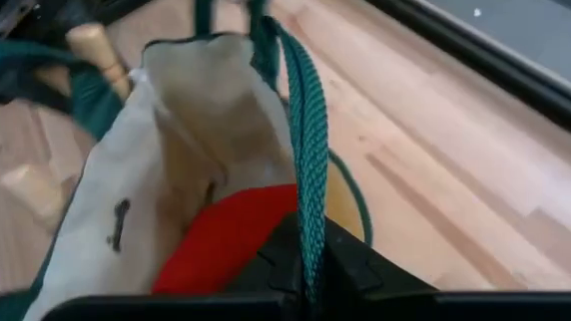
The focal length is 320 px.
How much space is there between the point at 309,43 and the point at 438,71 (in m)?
0.14

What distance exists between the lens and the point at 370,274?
0.208 ft

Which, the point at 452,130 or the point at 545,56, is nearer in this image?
the point at 452,130

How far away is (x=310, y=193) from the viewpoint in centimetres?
8.5

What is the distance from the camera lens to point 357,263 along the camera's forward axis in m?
0.07

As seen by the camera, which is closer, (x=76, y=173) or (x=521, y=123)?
(x=521, y=123)

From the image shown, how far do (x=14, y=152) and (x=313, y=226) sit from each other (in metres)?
0.45

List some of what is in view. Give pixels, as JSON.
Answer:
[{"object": "green loop handle", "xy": [307, 138]}]

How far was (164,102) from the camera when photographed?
0.20m

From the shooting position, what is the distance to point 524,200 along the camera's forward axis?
0.822 ft

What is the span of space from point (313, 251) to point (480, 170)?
24.4cm

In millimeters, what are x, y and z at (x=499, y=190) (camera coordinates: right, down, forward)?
(170, 24, 258)

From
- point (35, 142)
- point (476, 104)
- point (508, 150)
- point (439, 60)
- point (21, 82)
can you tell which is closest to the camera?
point (21, 82)

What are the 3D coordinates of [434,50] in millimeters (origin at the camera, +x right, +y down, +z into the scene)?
(154, -114, 336)

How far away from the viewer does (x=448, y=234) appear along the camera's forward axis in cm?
24.9

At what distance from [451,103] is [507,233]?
12.5cm

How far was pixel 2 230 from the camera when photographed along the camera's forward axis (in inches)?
12.78

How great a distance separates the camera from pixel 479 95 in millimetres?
302
